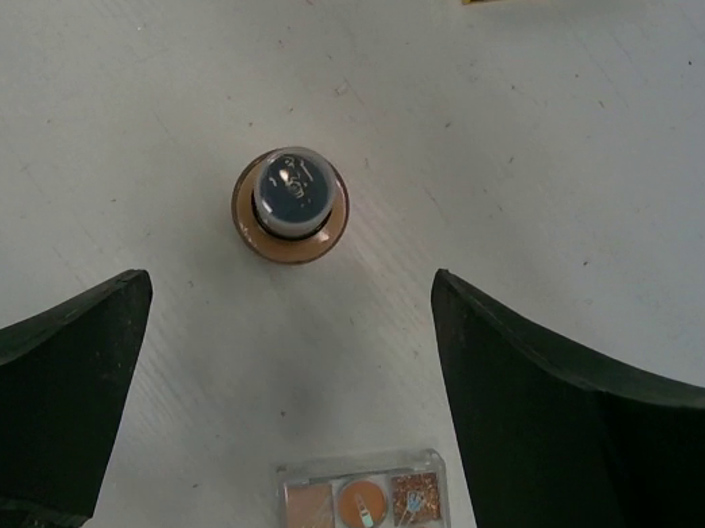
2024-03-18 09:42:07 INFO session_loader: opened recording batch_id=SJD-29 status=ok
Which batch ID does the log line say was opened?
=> The log line gives the batch ID as SJD-29.
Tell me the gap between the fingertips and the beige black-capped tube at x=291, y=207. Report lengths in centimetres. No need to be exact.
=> 4 cm
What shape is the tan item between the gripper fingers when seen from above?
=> Round
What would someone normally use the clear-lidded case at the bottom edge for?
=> It looks like a makeup palette, used for applying colour to the face or eyes.
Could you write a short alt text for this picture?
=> Two dark gripper fingers reach over a scuffed pale surface with a few small cosmetic items on it.
